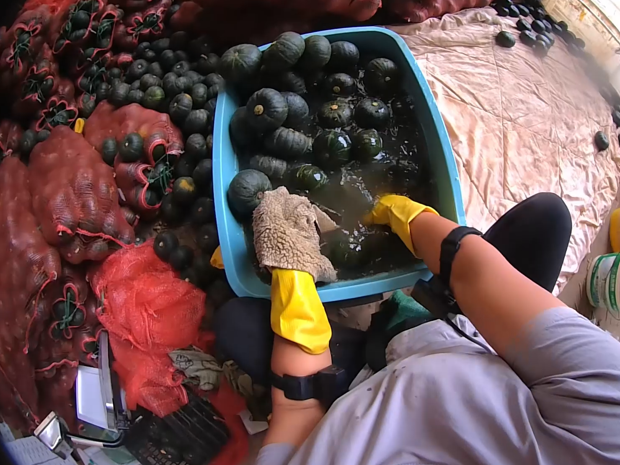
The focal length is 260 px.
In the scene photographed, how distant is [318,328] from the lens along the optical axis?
333 mm

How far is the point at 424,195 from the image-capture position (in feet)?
1.590

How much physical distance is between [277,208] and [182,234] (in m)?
0.606

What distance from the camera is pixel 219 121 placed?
1.661 feet

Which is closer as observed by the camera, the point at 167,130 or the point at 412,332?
the point at 412,332

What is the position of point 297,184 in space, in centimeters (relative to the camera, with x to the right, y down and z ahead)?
(-2.7, -9.9, 53.2)

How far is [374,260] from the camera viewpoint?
0.502 meters

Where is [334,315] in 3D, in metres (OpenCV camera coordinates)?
(0.068, 0.240, 0.720)

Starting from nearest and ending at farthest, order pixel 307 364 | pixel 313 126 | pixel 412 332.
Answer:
1. pixel 307 364
2. pixel 412 332
3. pixel 313 126

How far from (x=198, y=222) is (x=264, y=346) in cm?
57.1

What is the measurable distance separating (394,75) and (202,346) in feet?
3.056

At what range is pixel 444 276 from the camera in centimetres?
29.7

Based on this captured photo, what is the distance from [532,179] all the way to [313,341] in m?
0.879

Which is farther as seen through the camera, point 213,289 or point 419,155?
point 213,289

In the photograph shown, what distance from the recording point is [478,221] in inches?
25.86

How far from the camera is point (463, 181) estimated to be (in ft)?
2.239

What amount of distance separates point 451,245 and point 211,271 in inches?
26.14

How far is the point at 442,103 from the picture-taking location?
2.285ft

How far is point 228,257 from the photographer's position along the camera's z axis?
0.464 metres

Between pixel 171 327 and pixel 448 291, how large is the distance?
732mm

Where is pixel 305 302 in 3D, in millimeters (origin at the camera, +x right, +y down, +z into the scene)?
(-8, 93, 336)

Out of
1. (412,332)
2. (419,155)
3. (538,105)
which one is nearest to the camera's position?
(412,332)

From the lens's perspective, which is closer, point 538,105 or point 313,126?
point 313,126
